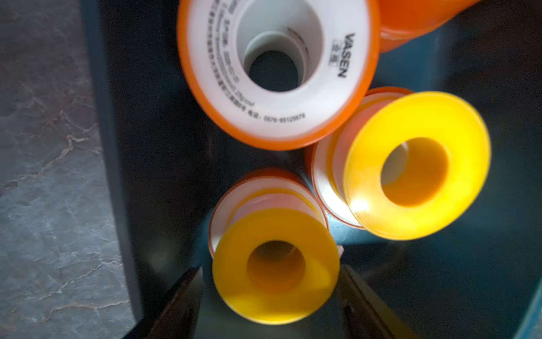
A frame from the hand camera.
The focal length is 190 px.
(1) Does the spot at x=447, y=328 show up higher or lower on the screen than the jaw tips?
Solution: Lower
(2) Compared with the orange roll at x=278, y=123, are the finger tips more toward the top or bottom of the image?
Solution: Bottom
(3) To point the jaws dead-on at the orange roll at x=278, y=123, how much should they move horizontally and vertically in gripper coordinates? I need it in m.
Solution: right 0.003, then up 0.070
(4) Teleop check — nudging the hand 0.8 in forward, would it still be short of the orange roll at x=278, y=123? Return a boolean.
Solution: False
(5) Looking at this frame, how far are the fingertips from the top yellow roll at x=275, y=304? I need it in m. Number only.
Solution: 0.012
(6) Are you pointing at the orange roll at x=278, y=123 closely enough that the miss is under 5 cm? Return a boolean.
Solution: False
